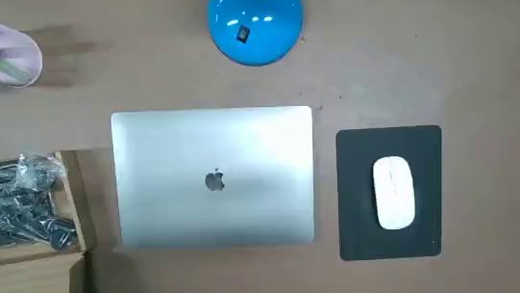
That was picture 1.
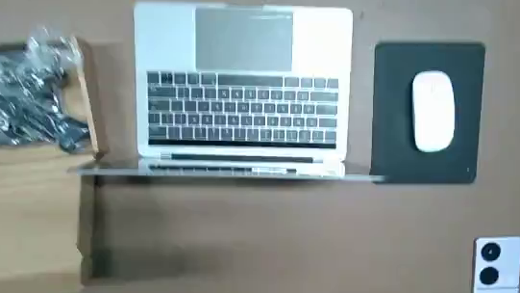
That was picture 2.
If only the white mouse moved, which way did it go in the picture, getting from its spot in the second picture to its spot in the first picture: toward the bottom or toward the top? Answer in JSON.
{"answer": "toward the bottom"}
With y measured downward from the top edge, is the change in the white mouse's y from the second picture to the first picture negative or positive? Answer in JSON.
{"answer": "positive"}
